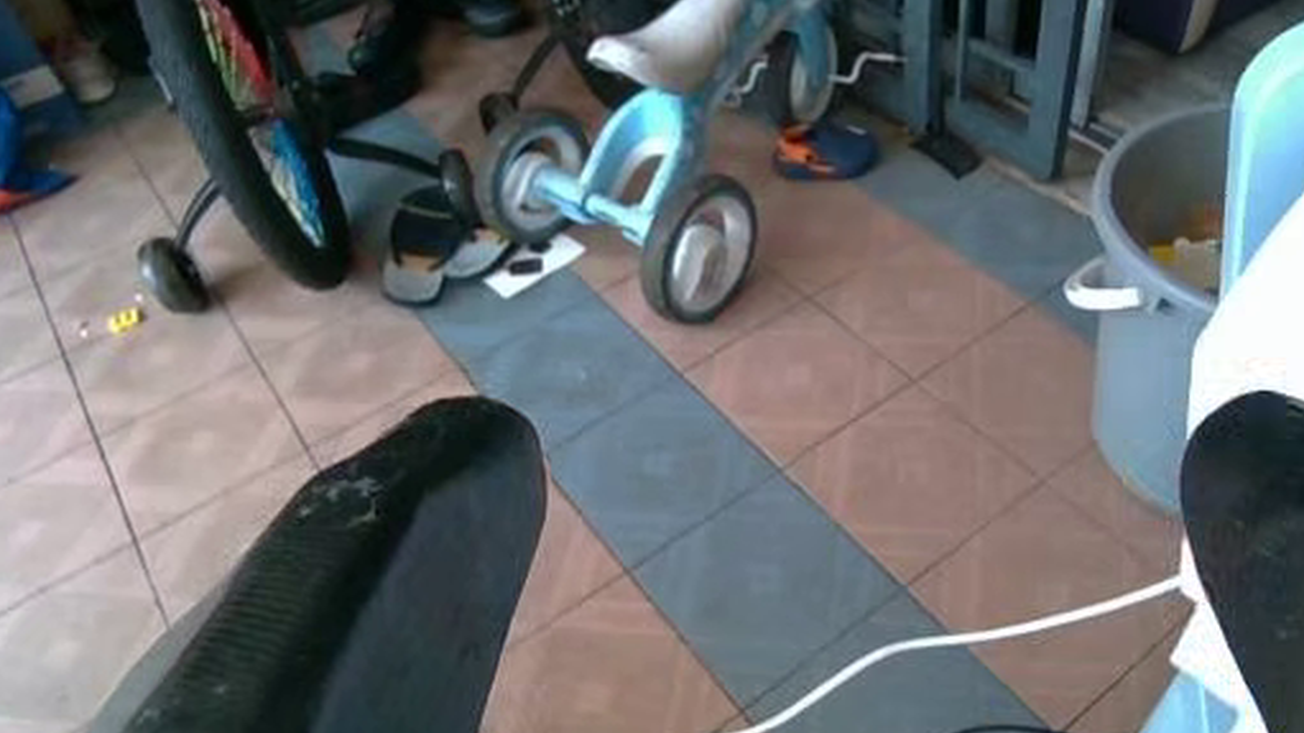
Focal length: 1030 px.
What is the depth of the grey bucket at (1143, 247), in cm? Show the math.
Real size ≈ 34.2 cm
Edges: (1122, 479), (1155, 120)
Size in pixels = √((1155 − 1122)² + (479 − 120)²) = 361 px
Depth = focal length × real size ÷ size in pixels = 1030 × 34.2 ÷ 361 = 97.6 cm
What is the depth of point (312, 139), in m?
1.24
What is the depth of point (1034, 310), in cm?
118.2
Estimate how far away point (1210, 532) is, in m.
0.10
